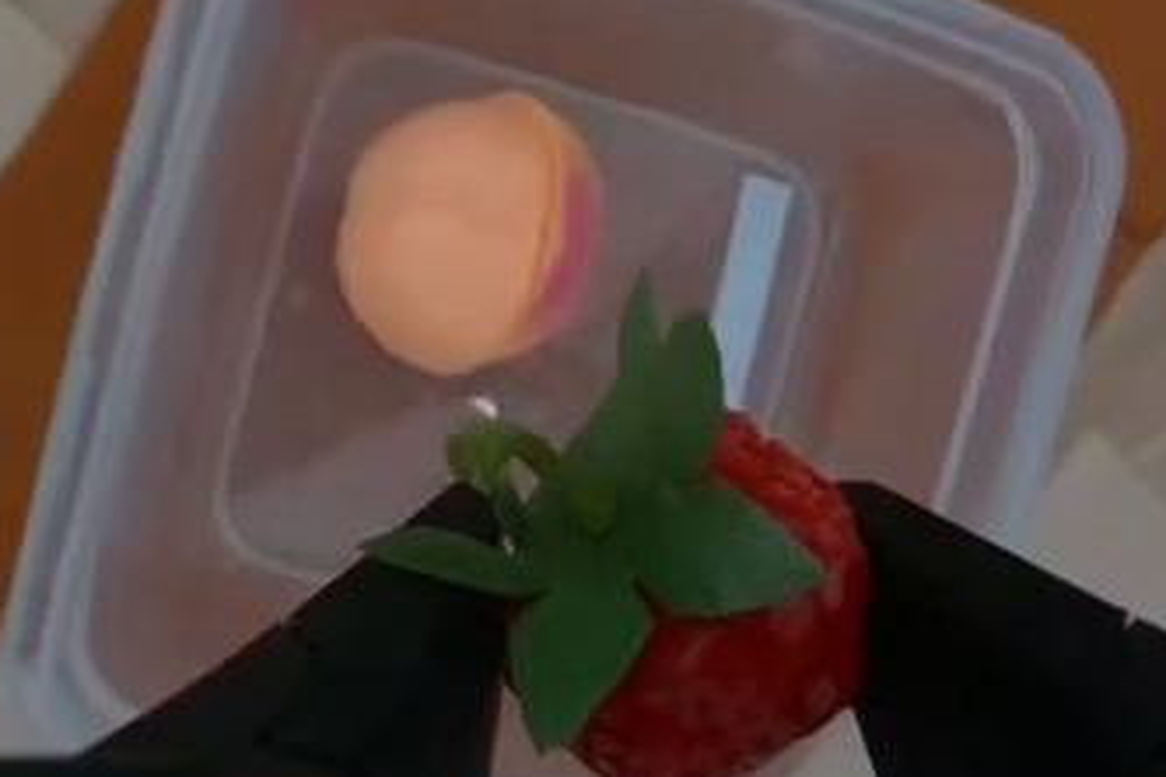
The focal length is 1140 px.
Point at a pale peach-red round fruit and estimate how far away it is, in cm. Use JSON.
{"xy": [467, 232], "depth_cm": 20.6}
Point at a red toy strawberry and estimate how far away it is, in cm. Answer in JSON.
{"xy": [719, 624], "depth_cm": 8.6}
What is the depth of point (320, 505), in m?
0.250
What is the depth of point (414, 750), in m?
0.070
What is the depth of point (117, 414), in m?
0.178
